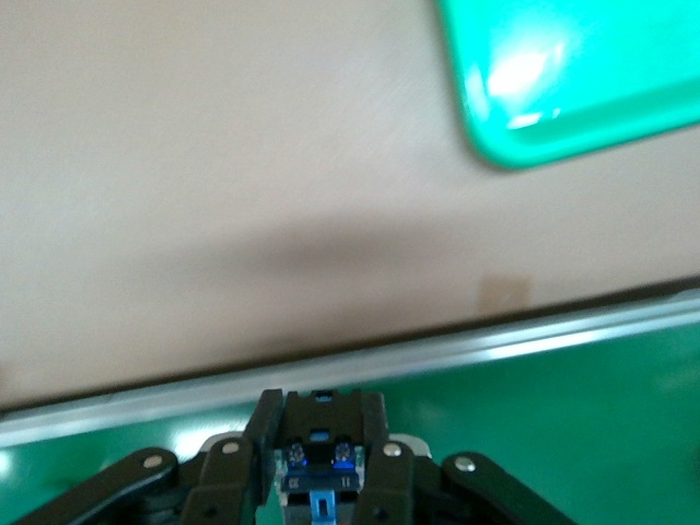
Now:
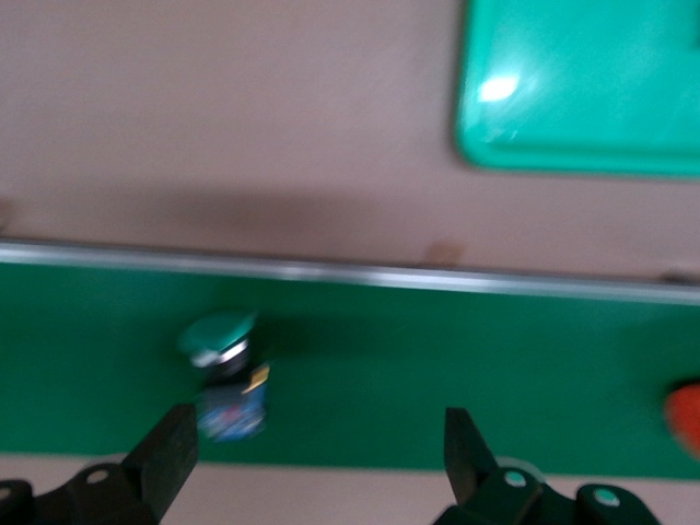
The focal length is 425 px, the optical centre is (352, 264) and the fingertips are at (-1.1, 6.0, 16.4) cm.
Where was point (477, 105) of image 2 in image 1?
[485, 96]
